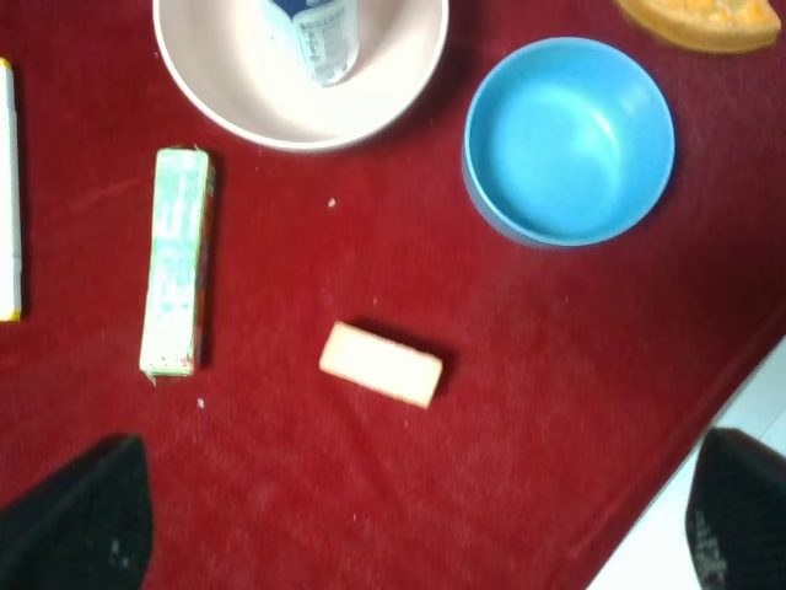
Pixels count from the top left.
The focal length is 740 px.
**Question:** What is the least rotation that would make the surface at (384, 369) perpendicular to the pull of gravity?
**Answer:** 4°

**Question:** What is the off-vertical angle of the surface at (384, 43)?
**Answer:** 49°

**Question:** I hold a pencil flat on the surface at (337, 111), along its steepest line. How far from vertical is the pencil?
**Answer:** 79°

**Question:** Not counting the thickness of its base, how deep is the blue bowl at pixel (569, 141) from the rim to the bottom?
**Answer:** 0.053 metres

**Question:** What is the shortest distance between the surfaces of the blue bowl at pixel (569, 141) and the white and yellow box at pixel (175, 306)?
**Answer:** 0.142 metres

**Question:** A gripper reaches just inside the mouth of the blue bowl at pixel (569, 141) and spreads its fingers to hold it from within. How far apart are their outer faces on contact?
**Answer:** 0.112 metres

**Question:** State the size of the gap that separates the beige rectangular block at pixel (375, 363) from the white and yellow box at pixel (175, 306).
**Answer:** 0.071 metres

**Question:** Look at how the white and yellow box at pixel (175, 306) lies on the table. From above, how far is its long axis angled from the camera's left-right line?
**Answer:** 87°

